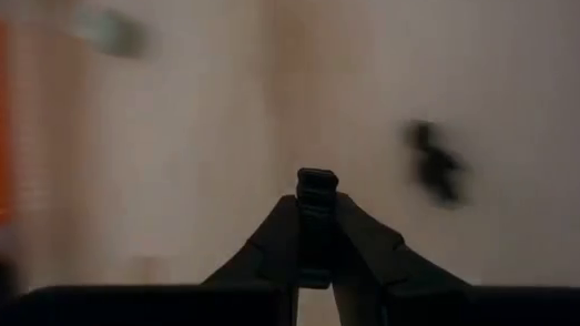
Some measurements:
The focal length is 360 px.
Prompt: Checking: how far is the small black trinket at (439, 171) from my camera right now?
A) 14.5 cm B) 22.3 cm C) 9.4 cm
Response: A

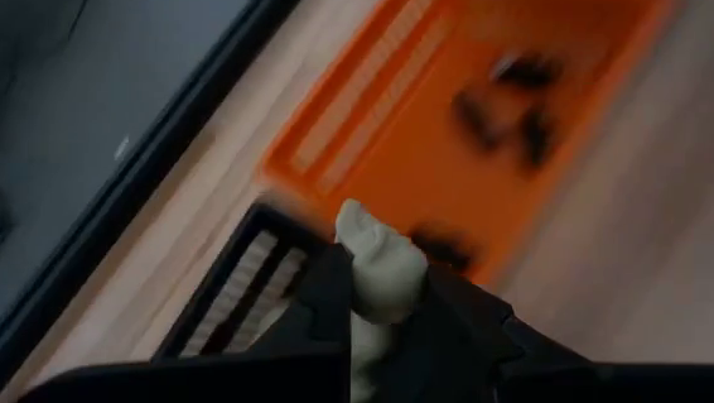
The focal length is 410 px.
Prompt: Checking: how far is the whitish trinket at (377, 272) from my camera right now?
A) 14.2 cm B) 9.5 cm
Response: B

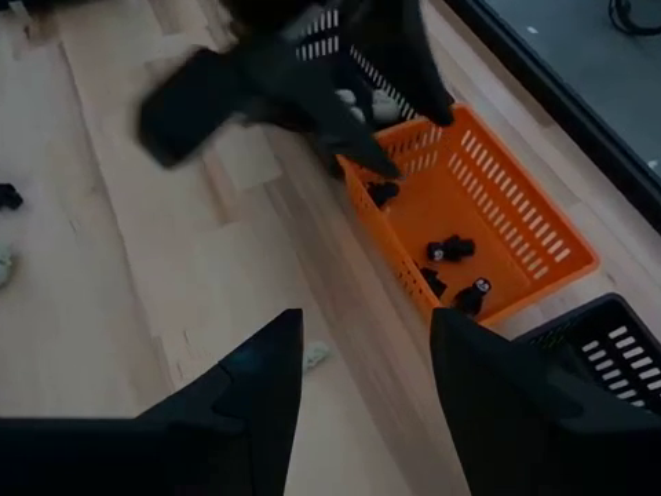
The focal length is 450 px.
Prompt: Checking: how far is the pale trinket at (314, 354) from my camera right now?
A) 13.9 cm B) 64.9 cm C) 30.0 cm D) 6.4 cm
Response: C

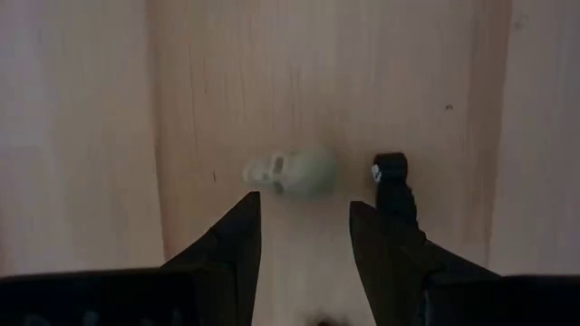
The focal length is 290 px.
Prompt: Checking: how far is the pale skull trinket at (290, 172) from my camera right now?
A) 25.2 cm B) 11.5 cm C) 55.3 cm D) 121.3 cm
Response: B

